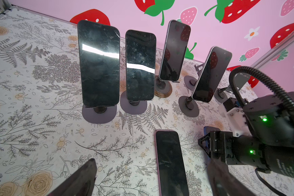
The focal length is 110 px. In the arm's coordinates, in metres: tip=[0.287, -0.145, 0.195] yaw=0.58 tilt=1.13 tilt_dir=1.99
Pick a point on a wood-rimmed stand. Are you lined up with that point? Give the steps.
Wood-rimmed stand: pixel (163, 92)
Going straight down, the gripper lands at: (121, 180)
Offset right in the picture ≈ 0.103 m
Offset up in the picture ≈ 0.236 m
Picture right, in the arm's axes = (cos(yaw), sin(yaw)) = (cos(0.58), sin(0.58)) = (0.836, 0.548)
Picture up, in the arm's axes = (-sin(yaw), cos(yaw)) = (-0.548, 0.836)
Move = offset right × picture right + offset up × picture up = 0.103 × (0.836, 0.548) + 0.236 × (-0.548, 0.836) = (-0.043, 0.254) m
Goal = tip + move = (0.287, -0.145) + (-0.043, 0.254) = (0.244, 0.109) m
Length of the move = √((-0.043)² + 0.254²) = 0.258 m
Lined up (within 0.02 m)? 0.258 ≥ 0.02, so no
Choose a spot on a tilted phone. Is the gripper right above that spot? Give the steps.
Tilted phone: pixel (210, 74)
Going straight down, the gripper lands at: (121, 180)
Offset right in the picture ≈ 0.200 m
Offset up in the picture ≈ 0.235 m
Picture right, in the arm's axes = (cos(yaw), sin(yaw)) = (cos(0.58), sin(0.58)) = (0.836, 0.548)
Picture up, in the arm's axes = (-sin(yaw), cos(yaw)) = (-0.548, 0.836)
Move = offset right × picture right + offset up × picture up = 0.200 × (0.836, 0.548) + 0.235 × (-0.548, 0.836) = (0.038, 0.306) m
Goal = tip + move = (0.287, -0.145) + (0.038, 0.306) = (0.325, 0.161) m
Length of the move = √(0.038² + 0.306²) = 0.308 m
Lined up (within 0.02 m)? 0.308 ≥ 0.02, so no
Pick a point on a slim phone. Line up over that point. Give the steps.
Slim phone: pixel (175, 50)
Going straight down, the gripper lands at: (121, 180)
Offset right in the picture ≈ 0.089 m
Offset up in the picture ≈ 0.281 m
Picture right, in the arm's axes = (cos(yaw), sin(yaw)) = (cos(0.58), sin(0.58)) = (0.836, 0.548)
Picture up, in the arm's axes = (-sin(yaw), cos(yaw)) = (-0.548, 0.836)
Move = offset right × picture right + offset up × picture up = 0.089 × (0.836, 0.548) + 0.281 × (-0.548, 0.836) = (-0.080, 0.284) m
Goal = tip + move = (0.287, -0.145) + (-0.080, 0.284) = (0.207, 0.139) m
Length of the move = √((-0.080)² + 0.284²) = 0.295 m
Lined up already (within 0.02 m)? 0.295 ≥ 0.02, so no
